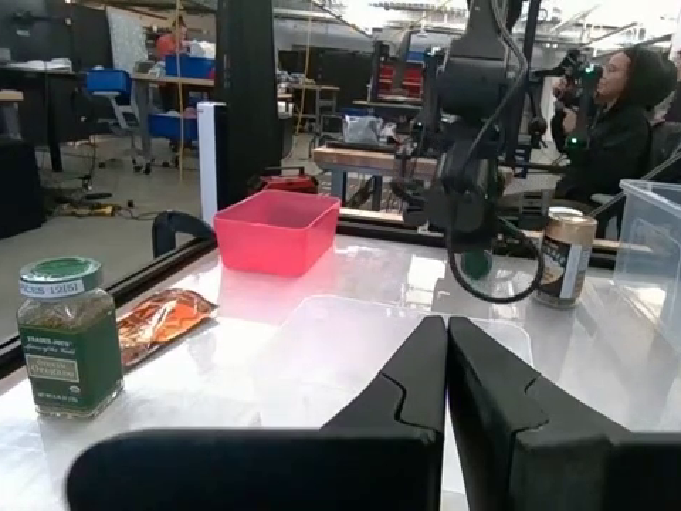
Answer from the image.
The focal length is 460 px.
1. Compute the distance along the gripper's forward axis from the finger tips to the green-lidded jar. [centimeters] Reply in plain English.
16.9 centimetres forward.
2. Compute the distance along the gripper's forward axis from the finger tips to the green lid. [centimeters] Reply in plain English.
17.2 centimetres forward.
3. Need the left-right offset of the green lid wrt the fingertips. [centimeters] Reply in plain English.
From here, 23.2 centimetres left.
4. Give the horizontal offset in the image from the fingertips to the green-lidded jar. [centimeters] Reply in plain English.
Just about 23.4 centimetres left.
